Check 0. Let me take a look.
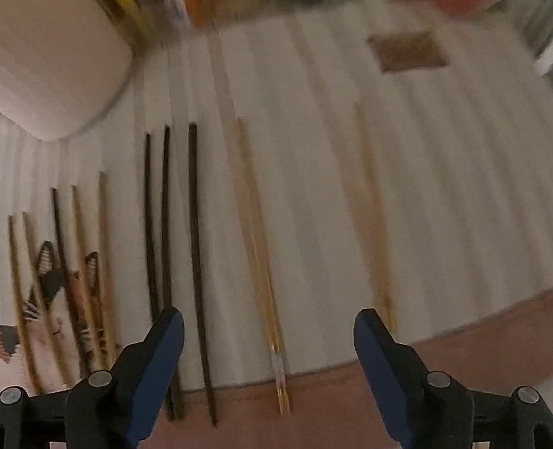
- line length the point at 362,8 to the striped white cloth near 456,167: 19.4 centimetres
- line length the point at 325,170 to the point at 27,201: 29.4 centimetres
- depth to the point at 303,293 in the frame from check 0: 23.7 centimetres
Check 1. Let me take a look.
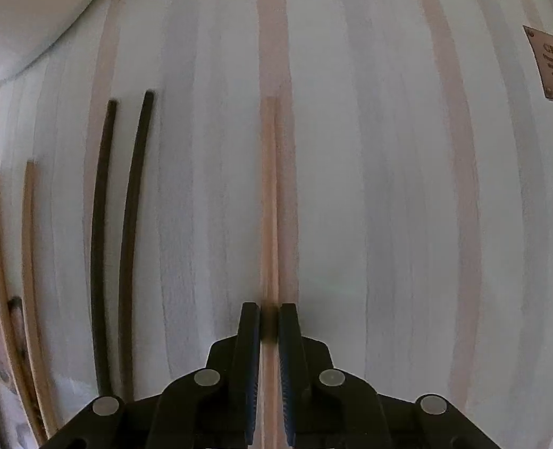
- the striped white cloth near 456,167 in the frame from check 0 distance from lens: 24.3 centimetres
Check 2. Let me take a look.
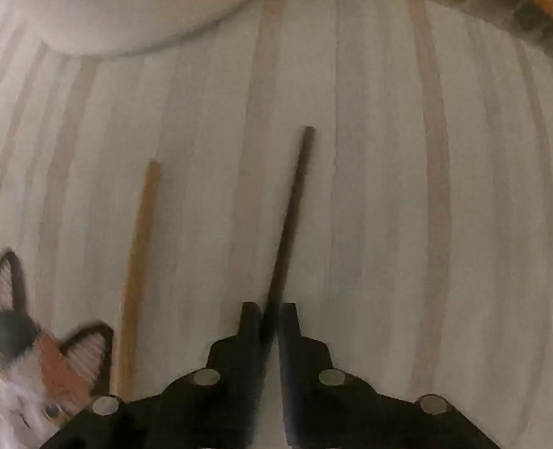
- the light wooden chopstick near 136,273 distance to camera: 11.6 centimetres
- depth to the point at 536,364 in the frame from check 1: 11.0 centimetres
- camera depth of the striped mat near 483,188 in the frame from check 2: 12.3 centimetres
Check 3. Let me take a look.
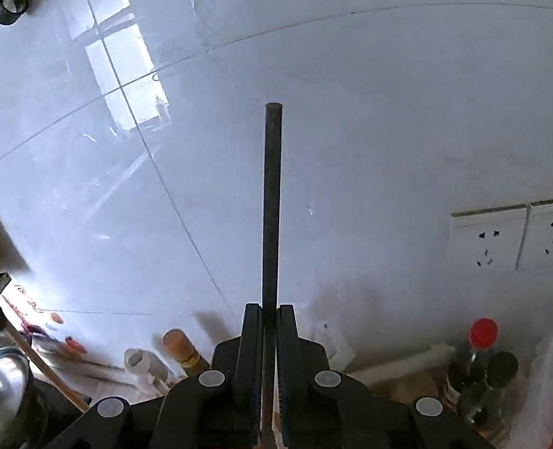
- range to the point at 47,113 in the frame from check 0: 22.7 centimetres
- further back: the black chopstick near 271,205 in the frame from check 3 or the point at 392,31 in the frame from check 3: the point at 392,31 in the frame from check 3
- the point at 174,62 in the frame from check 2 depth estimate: 12.7 centimetres
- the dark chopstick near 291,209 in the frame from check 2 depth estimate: 12.0 centimetres
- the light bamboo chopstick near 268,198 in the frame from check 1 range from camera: 12.9 centimetres
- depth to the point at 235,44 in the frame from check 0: 28.3 centimetres
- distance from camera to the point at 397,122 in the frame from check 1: 11.7 centimetres
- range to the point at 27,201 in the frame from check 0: 27.2 centimetres
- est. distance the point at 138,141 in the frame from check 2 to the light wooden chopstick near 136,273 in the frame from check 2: 5.2 centimetres
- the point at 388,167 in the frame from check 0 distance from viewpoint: 24.7 centimetres
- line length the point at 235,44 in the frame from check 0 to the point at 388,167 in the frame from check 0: 18.2 centimetres
